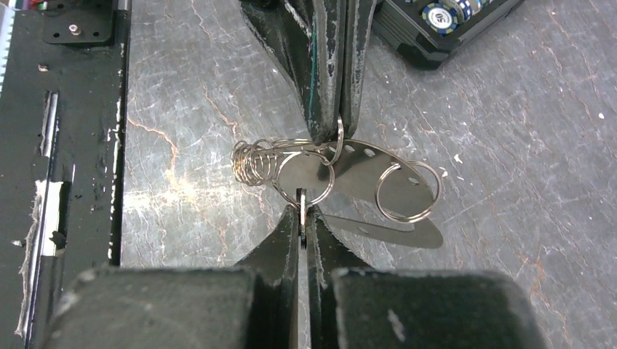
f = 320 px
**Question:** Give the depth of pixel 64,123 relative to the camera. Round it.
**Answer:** 32 cm.

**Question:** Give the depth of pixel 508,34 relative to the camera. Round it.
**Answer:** 41 cm.

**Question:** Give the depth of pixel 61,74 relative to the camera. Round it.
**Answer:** 33 cm.

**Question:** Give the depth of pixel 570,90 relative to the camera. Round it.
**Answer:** 39 cm.

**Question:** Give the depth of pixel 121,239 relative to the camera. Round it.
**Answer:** 29 cm.

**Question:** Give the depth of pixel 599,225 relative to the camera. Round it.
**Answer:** 34 cm.

